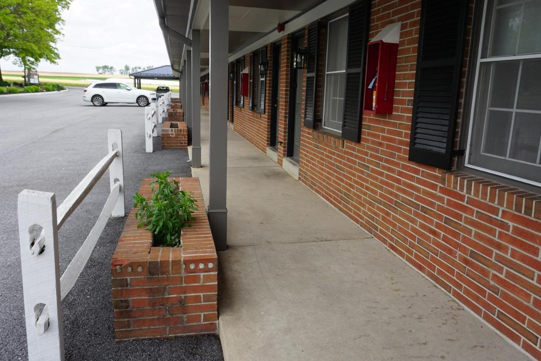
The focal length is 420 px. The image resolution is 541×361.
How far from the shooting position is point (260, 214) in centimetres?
504

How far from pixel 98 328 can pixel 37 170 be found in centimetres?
571

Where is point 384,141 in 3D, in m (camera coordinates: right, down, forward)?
(1.11, -0.38, 4.11)

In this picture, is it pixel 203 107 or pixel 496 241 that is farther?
pixel 203 107

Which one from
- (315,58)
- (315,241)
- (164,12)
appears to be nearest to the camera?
(315,241)

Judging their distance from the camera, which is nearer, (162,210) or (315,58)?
(162,210)

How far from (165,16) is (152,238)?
5.78 m

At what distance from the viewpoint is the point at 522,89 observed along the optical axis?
264cm

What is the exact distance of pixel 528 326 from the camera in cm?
245

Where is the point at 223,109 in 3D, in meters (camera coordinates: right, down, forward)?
(-0.41, -0.62, 3.71)

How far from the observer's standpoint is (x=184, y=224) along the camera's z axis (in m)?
3.26

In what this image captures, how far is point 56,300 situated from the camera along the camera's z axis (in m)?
2.18

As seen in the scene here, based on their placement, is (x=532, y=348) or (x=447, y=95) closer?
(x=532, y=348)

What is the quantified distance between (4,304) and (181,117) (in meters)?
12.4

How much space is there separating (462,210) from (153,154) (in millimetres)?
7715

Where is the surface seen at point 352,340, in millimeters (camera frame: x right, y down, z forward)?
(498, 974, 2576)

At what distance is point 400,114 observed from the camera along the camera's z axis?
3.82 m

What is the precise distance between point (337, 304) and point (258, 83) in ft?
27.0

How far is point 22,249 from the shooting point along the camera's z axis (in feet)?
6.68

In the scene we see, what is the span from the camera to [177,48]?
1403 centimetres

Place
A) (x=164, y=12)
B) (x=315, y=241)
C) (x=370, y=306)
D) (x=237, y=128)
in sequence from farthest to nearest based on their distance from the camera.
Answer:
(x=237, y=128) > (x=164, y=12) > (x=315, y=241) > (x=370, y=306)

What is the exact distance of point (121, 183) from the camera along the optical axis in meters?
4.86

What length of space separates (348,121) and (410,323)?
2.66 meters
